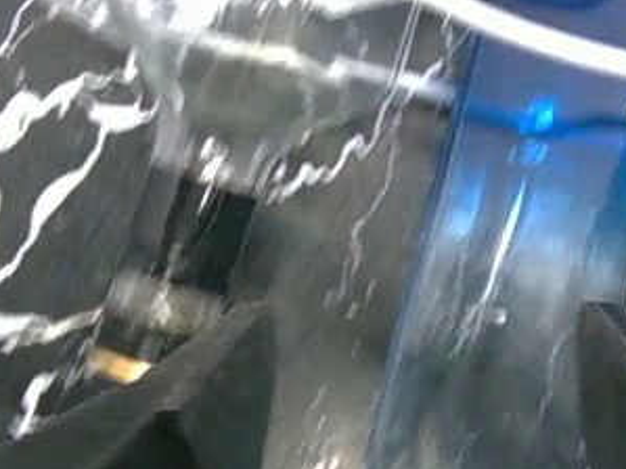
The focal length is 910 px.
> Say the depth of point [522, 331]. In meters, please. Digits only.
0.200
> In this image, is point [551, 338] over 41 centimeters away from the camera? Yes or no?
No
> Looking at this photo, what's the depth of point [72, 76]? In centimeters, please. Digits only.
30.2
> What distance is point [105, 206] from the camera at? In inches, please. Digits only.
11.7
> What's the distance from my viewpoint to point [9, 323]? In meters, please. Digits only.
0.302
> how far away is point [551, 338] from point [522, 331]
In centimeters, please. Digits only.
0.7
